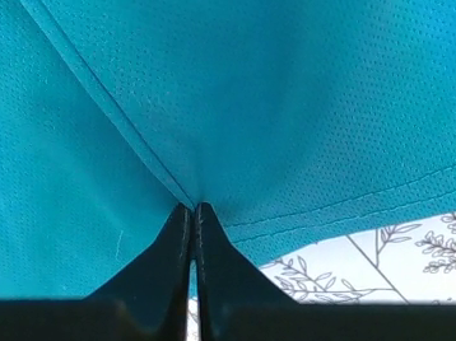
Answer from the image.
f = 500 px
the teal cloth located at <60, 37> left/right from fingers (mm) = left by 34
the teal cloth located at <60, 37> forward separation from the fingertips along the gripper's pointing direction (mm) = 22
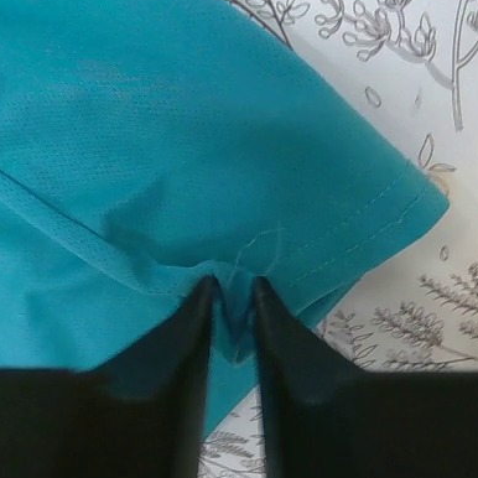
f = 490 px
the teal cloth located at <76, 138> left/right from fingers (mm) = left by 50
the teal cloth located at <76, 138> forward separation from the fingertips along the gripper's pointing direction (mm) = 40
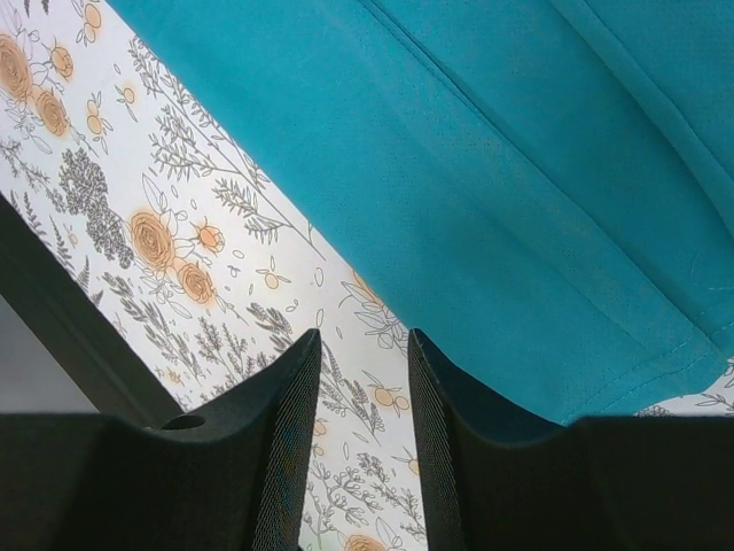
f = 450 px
the teal cloth located at <516, 163> left/right from fingers (mm) = right by 56
the teal cloth located at <516, 163> forward separation from the fingertips along the gripper's pointing direction (mm) = 57
